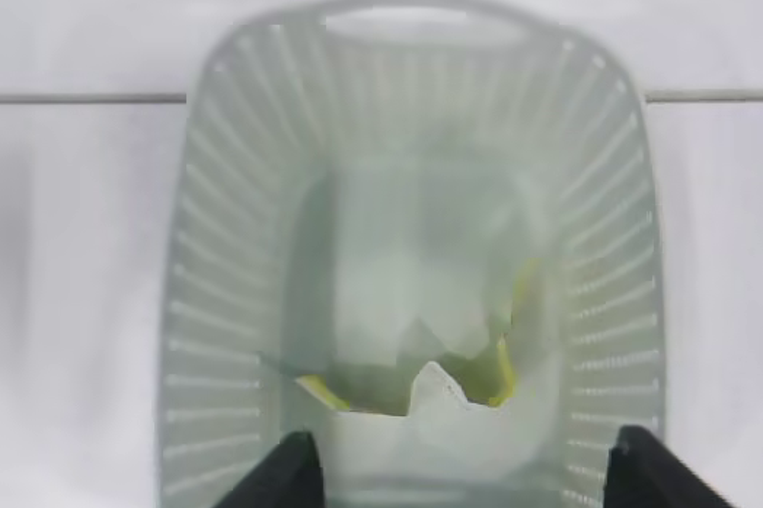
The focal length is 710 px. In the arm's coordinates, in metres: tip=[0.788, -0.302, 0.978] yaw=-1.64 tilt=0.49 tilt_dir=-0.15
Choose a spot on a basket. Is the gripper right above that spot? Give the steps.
Basket: at (220, 342)
Where the gripper would land: (433, 386)
Error right in the picture ~ -0.079 m
Error up in the picture ~ 0.020 m
Picture right, in the arm's axes = (cos(yaw), sin(yaw)) = (cos(-1.64), sin(-1.64)) = (-0.069, -0.998)
Picture up, in the arm's axes = (-sin(yaw), cos(yaw)) = (0.998, -0.069)
Move = error right * picture right + error up * picture up = -0.079 * (-0.069, -0.998) + 0.020 * (0.998, -0.069) = (0.025, 0.077) m
Goal = tip + move = (0.788, -0.302) + (0.025, 0.077) = (0.813, -0.225) m
Distance to move = sqrt(0.025**2 + 0.077**2) = 0.081 m
Lined up (within 0.02 m)? 0.081 >= 0.02, so no
